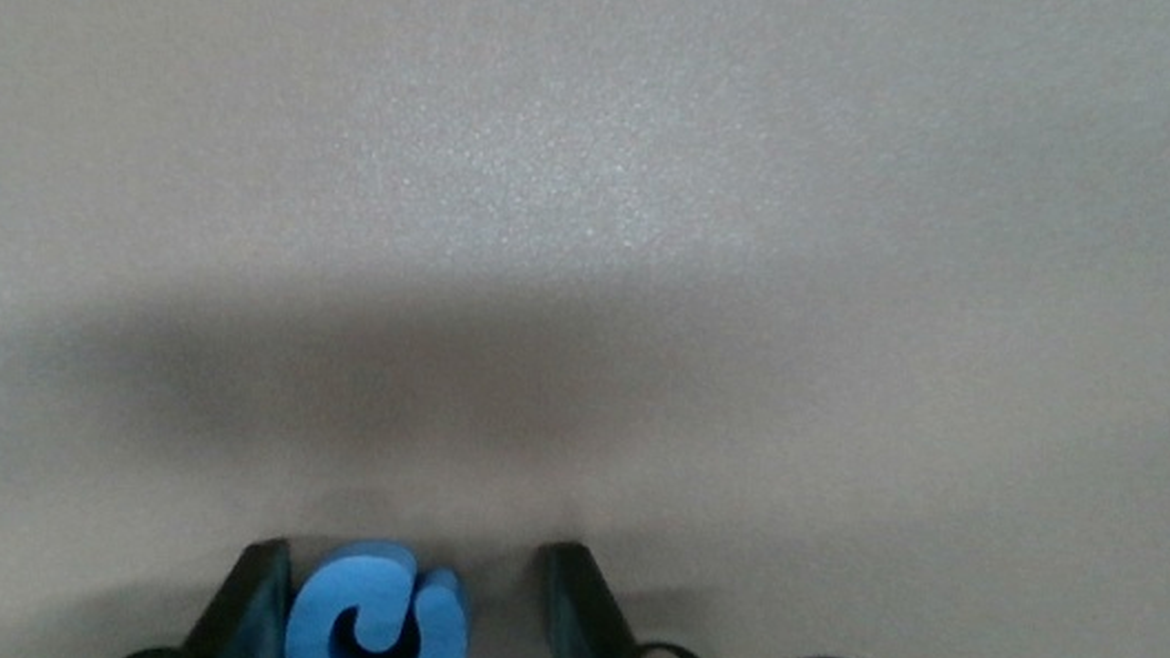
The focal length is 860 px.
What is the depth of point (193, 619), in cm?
15.1
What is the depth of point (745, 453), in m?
0.148
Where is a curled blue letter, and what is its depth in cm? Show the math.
Position in the image: (375, 641)
Edge pixels: (286, 639), (468, 639)
Size in the image = 468 - 286 = 182 px
Actual size ≈ 3.0 cm
Distance = focal length × actual size / size in the image = 860 × 3.0 / 182 = 14.2 cm
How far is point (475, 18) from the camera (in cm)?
14.8
